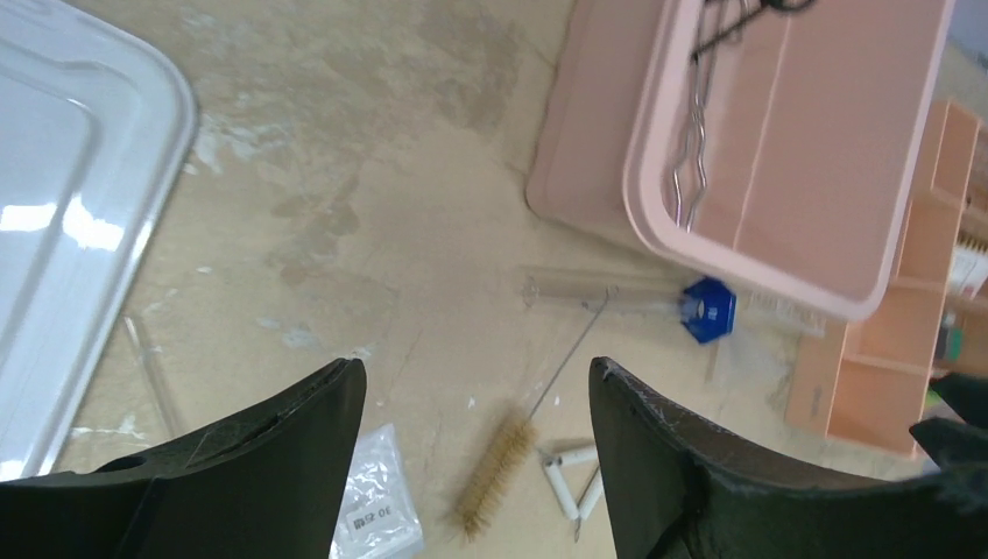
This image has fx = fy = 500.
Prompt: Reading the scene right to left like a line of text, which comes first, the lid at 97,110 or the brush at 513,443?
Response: the brush

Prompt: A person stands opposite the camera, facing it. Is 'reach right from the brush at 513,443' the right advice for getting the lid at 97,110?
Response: yes

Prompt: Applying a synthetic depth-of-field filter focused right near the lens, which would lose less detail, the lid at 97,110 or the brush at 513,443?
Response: the lid

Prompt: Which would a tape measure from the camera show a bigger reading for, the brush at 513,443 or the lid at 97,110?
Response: the brush

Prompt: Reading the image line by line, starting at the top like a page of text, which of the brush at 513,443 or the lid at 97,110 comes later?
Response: the brush

